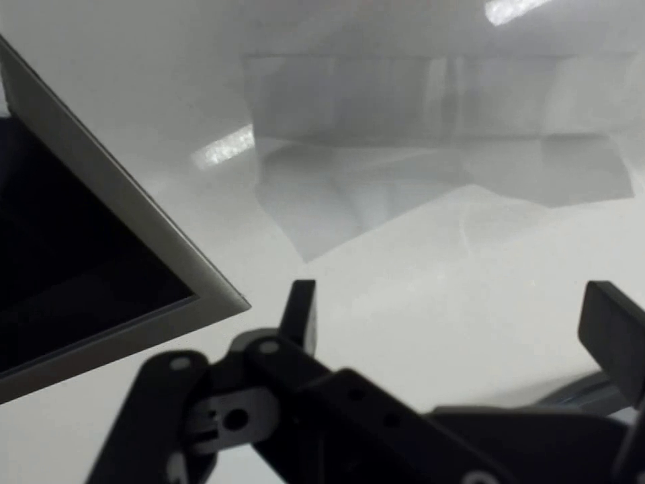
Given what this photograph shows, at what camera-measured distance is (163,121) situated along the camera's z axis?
17.6 cm

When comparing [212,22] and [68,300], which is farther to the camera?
[68,300]

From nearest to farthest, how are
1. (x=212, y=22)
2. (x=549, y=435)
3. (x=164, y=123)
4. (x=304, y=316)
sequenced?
(x=549, y=435)
(x=304, y=316)
(x=212, y=22)
(x=164, y=123)

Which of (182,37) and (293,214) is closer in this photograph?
(182,37)

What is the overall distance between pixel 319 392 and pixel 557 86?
12.8cm

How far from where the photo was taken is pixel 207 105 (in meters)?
0.171

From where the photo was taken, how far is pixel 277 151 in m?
0.180

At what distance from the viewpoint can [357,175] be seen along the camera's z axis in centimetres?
18.3

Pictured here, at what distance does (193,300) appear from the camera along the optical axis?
0.751 feet

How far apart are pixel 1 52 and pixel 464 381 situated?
24.2 cm

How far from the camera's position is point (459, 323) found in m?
0.229

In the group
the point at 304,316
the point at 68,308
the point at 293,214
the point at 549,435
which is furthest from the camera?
the point at 68,308

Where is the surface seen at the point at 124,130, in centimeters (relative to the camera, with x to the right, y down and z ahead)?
(-7.0, -4.0, 18.0)

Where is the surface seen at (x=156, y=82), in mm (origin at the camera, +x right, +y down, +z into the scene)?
(-55, -53, 168)

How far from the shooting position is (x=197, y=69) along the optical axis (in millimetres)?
164

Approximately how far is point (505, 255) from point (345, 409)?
0.454 feet

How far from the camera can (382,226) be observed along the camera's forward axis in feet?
0.647

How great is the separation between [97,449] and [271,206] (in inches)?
9.27

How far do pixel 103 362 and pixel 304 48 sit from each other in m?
0.198

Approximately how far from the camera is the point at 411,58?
0.508 ft

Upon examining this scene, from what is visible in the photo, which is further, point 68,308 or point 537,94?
point 68,308

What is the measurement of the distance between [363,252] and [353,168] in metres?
0.041

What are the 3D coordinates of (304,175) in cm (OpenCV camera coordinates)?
(-0.7, -2.5, 18.5)
